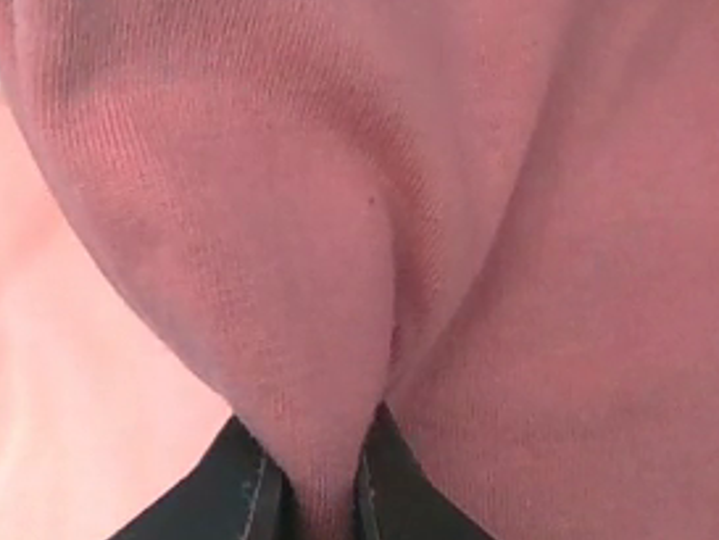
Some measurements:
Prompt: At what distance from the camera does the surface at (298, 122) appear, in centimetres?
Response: 12

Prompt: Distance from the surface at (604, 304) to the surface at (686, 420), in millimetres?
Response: 23

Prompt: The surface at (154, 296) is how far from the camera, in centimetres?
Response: 12

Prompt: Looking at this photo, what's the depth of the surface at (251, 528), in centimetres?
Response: 9

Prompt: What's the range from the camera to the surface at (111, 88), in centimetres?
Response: 11

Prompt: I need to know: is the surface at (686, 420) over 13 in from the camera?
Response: no

